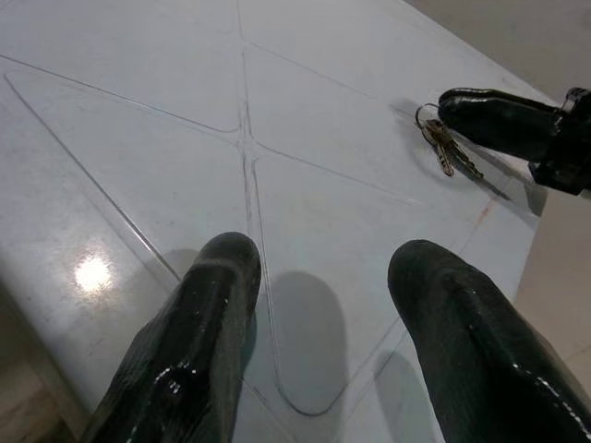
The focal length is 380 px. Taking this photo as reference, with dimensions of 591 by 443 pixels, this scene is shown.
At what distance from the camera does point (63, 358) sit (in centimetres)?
9.0

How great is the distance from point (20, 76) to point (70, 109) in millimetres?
25

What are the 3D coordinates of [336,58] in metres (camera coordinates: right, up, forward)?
(0.031, 0.135, 0.305)

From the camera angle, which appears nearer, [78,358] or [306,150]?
[78,358]

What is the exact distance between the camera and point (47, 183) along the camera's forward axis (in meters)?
0.116

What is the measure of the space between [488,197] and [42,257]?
238mm

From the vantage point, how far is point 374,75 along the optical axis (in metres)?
0.312

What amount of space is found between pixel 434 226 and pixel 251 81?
13.1 centimetres

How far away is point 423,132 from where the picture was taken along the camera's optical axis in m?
0.265

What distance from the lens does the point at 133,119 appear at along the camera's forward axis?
0.504ft

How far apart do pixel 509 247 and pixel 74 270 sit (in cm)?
20.9

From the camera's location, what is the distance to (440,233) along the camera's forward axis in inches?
7.45

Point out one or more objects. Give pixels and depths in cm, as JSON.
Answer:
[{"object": "keys", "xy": [450, 149], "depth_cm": 25.8}]

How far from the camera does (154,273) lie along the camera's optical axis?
0.110 m

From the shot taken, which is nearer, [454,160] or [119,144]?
[119,144]

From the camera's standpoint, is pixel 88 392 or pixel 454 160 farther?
pixel 454 160

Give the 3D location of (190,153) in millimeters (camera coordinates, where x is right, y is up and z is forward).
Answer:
(-44, 28, 154)

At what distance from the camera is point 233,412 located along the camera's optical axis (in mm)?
81
